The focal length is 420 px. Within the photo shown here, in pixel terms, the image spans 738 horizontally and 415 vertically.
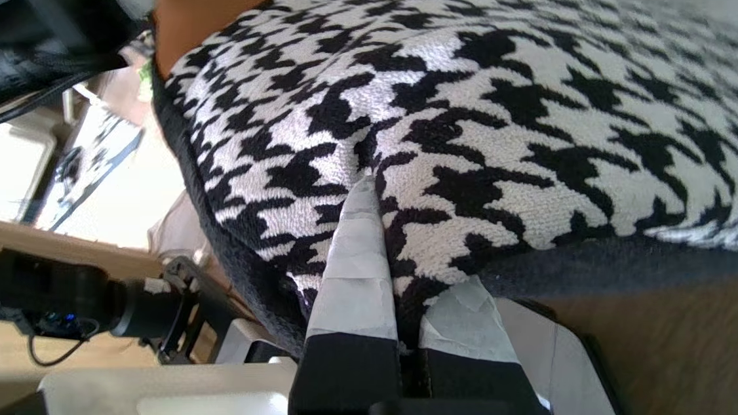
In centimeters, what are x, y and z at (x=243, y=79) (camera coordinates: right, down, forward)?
(-6.1, -6.3, 20.3)

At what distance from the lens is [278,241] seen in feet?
0.510

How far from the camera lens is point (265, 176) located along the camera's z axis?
164 millimetres

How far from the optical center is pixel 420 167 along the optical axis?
12.4cm

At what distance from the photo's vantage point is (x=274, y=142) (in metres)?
0.167

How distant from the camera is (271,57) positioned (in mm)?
204

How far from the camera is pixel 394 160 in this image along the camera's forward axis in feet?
0.428

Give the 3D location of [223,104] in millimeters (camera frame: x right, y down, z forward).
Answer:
(-70, -50, 200)

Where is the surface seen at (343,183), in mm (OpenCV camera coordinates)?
(-9, -9, 147)

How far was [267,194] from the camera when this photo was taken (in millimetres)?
161

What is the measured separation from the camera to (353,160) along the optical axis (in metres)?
0.146

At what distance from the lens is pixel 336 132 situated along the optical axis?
5.91 inches
